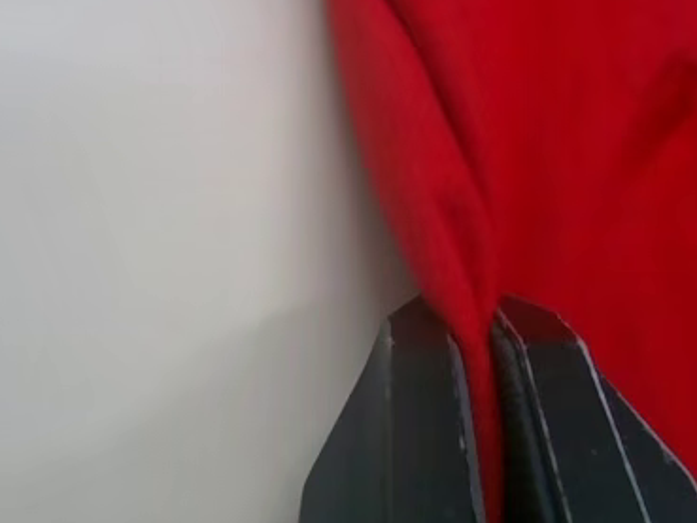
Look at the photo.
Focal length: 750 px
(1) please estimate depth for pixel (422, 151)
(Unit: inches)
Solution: 3.4in
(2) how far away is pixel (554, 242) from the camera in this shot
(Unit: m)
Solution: 0.104m
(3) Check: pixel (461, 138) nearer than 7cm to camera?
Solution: no
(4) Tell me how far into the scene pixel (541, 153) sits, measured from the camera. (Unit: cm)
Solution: 10.9cm
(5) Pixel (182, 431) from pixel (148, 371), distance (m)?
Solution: 0.008m
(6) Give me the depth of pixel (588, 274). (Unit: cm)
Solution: 10.5cm
